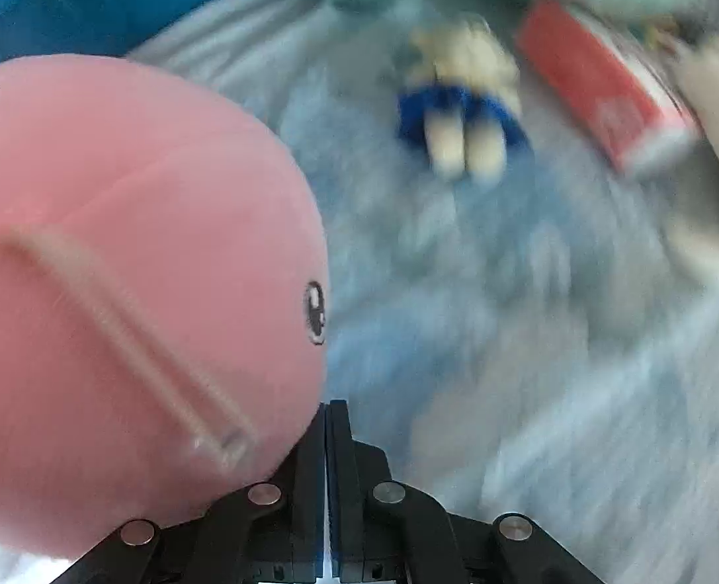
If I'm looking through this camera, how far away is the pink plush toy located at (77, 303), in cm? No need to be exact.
Maybe 5cm.
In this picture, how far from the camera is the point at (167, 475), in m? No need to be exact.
The depth is 0.06m.
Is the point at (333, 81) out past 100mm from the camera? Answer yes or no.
yes
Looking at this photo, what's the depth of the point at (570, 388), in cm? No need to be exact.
Estimated at 14cm.
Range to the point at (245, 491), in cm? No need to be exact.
Maybe 7cm.
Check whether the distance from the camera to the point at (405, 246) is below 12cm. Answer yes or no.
no
